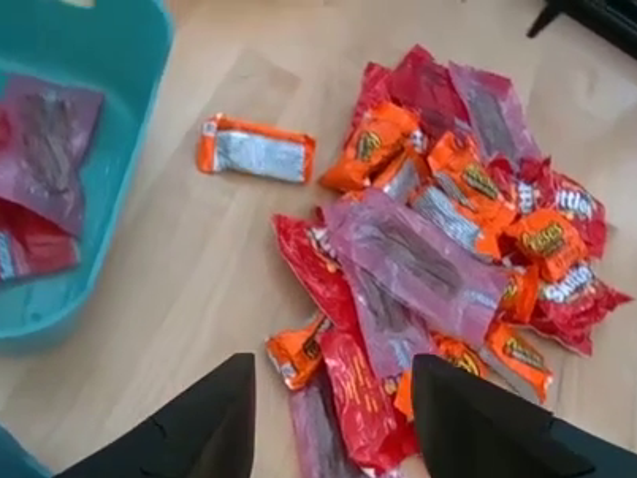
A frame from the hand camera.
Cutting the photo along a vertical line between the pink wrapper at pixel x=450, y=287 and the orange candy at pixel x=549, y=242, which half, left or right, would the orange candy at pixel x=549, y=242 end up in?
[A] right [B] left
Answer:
A
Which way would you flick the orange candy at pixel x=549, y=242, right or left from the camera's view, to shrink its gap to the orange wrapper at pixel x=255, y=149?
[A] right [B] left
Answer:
B
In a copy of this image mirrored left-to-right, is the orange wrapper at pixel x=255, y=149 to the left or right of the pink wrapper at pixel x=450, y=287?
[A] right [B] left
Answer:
A
